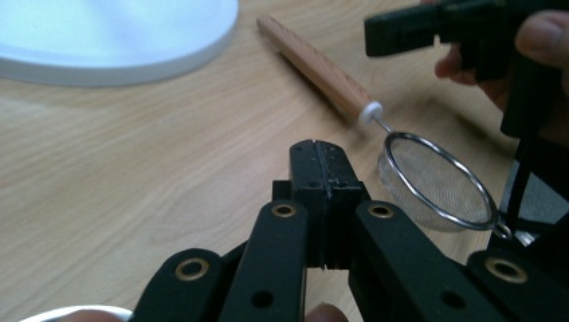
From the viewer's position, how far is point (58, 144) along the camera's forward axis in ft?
0.43

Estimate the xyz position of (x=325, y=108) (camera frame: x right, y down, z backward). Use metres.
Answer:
(0.029, -0.038, -0.208)

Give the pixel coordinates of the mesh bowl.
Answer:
[436, 177]

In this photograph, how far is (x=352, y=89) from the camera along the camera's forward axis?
0.20m

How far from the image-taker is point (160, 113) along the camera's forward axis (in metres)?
0.16

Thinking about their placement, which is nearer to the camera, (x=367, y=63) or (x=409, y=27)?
(x=409, y=27)

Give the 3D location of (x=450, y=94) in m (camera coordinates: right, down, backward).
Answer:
(0.160, -0.064, -0.279)

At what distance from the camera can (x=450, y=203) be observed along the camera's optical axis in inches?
7.28

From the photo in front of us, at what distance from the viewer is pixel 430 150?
0.21m

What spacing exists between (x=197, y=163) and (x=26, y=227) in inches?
2.79

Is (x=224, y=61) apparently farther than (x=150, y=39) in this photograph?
Yes

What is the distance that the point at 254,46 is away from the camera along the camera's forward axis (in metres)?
0.22

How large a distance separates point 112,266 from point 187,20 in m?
0.16

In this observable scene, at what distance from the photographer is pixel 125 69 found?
0.511ft

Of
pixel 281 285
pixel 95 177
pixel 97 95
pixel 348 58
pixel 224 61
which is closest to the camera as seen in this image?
pixel 281 285

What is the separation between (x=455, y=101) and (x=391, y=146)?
5.28 inches

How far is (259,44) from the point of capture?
226 millimetres

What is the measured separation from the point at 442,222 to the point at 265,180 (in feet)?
0.34
